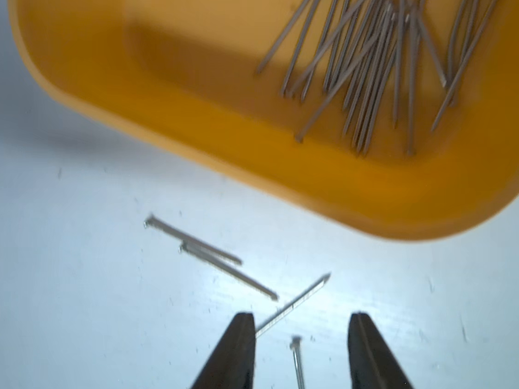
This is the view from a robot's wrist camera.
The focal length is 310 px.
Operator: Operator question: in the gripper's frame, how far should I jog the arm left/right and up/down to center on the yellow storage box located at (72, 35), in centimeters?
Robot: Go 12.9cm left and 6.5cm up.
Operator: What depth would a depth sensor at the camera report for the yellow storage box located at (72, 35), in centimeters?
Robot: 17.3cm.
